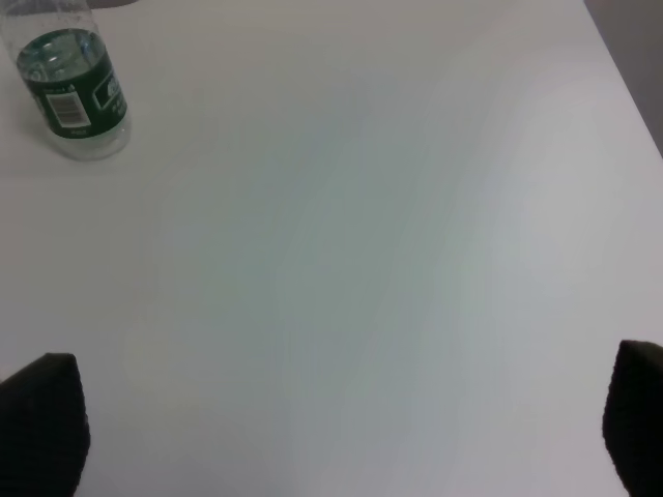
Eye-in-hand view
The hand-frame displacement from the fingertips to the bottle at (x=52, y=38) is 17.2 cm to the left, 4.8 cm up and 30.6 cm forward.
